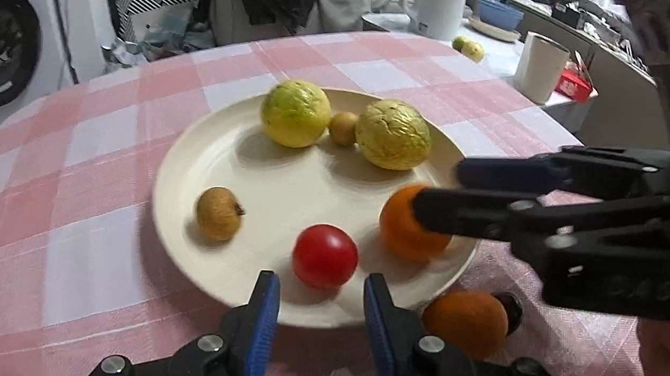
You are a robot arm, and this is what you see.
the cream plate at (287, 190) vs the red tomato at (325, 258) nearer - The red tomato.
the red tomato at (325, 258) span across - 1.2 inches.
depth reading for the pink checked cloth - 6.0 inches.
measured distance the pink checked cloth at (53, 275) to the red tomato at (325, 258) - 6.8 inches.
